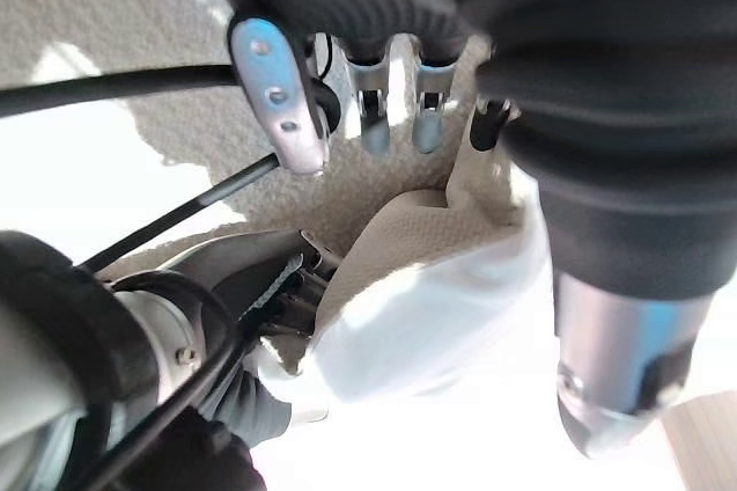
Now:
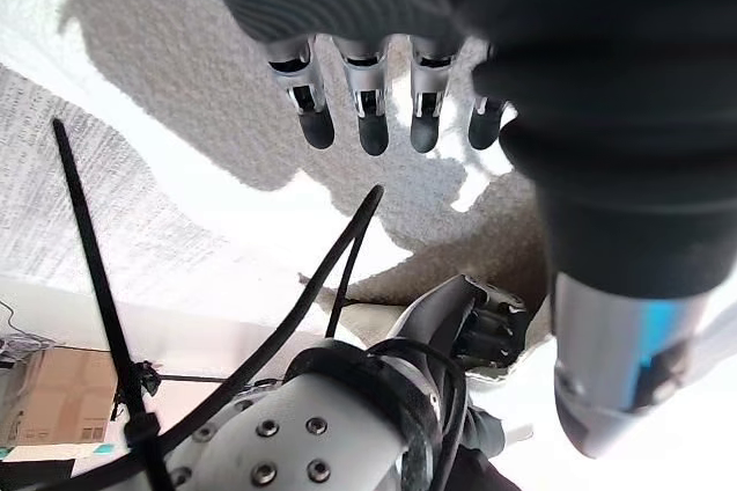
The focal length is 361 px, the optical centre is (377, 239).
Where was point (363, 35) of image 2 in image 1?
on the gripper
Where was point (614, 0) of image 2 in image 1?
on the gripper
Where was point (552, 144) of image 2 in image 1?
on the gripper
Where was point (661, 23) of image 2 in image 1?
on the gripper
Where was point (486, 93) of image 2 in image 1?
on the gripper
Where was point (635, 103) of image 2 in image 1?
on the gripper
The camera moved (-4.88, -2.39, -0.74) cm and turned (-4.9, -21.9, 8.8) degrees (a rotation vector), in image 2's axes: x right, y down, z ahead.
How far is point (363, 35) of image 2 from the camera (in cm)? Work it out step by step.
Match in image 1: it moves with the camera, so can't triangulate
Estimated depth ≈ 8.4 cm
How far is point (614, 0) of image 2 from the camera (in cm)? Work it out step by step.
Match in image 1: it moves with the camera, so can't triangulate
Estimated depth ≈ 4.3 cm
